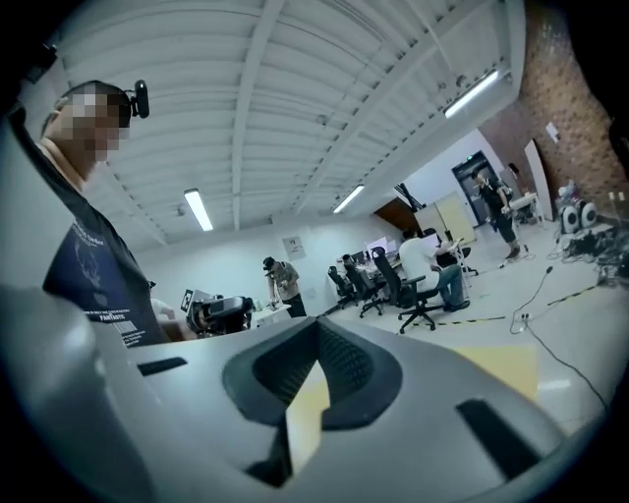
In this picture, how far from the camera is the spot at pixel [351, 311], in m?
The camera is 3.15m from the spot at pixel [351, 311].

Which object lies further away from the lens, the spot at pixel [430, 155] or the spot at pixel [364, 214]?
the spot at pixel [364, 214]

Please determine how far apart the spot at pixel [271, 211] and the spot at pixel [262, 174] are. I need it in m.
Around 1.42m, point to point.

